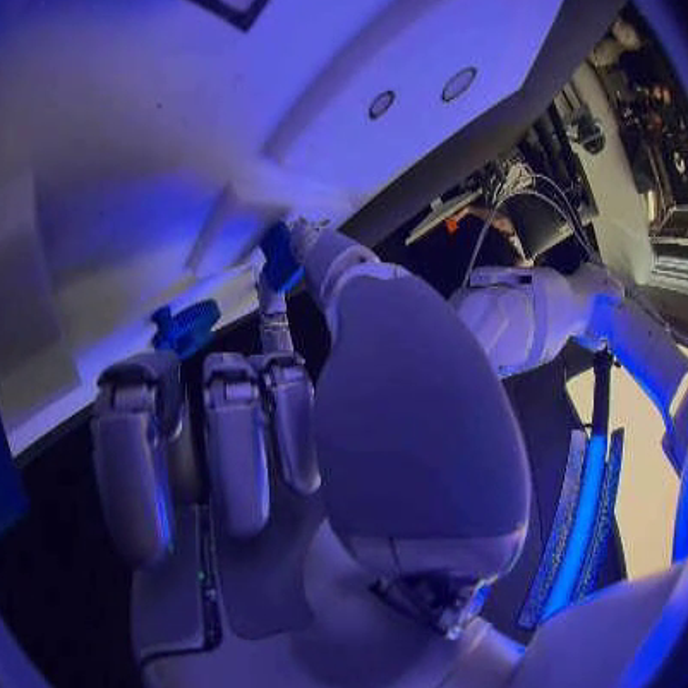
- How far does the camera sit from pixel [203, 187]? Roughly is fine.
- I'd say 3in.
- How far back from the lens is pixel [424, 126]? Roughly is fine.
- 4in from the camera.
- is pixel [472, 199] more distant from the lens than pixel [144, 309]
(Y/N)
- Y
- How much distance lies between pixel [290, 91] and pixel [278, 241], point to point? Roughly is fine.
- Roughly 3in.
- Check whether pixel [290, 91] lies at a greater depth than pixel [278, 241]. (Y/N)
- N
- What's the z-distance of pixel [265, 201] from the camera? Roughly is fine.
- Pixel [265, 201] sits about 4in away.
